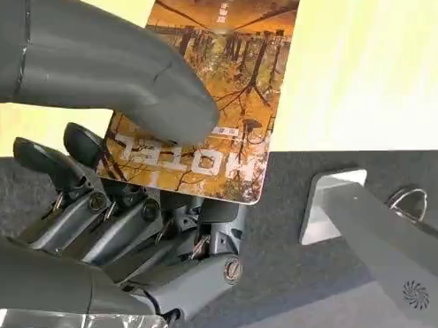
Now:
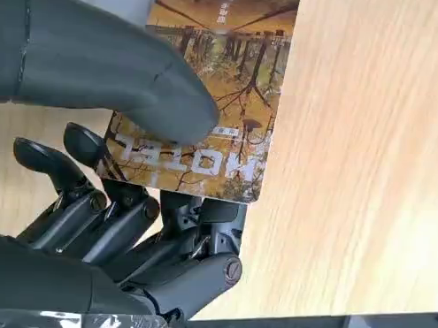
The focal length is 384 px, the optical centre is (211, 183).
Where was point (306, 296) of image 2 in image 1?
[288, 125]
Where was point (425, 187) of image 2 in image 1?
[382, 25]
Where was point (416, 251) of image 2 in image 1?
[374, 86]
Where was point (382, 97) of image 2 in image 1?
out of view
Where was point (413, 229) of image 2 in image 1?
[372, 65]
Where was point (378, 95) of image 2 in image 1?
out of view
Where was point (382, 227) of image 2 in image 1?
[347, 62]
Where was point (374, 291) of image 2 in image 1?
[342, 123]
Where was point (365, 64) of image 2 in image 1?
out of view
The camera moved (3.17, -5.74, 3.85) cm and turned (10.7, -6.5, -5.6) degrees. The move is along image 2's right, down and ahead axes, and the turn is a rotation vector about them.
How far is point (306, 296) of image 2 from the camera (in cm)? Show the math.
In image 1: (288, 125)
Lens distortion: small
Without the rotation = (288, 125) rotated by (-10.7, 6.5, 5.6) degrees = (336, 207)
Parallax in y = 207 − 296 = -89 px
Pixels from centre = 207 − 183 = 24 px
Depth = (focal length × move down − pixels from centre × move ahead) / parallax = (384 × (-5.74) − 24 × 3.85) / (-89) = (-2204.16 − 92.4) / (-89) = -2296.56 / (-89) = 25.8 cm
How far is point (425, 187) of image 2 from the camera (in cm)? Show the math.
In image 1: (382, 25)
Lens distortion: small
Without the rotation = (382, 25) rotated by (-10.7, 6.5, 5.6) degrees = (438, 116)
Parallax in y = 116 − 187 = -71 px
Pixels from centre = 116 − 183 = -67 px
Depth = (focal length × move down − pixels from centre × move ahead) / parallax = (384 × (-5.74) − (-67) × 3.85) / (-71) = (-2204.16 − (-257.95)) / (-71) = -1946.21 / (-71) = 27.4 cm
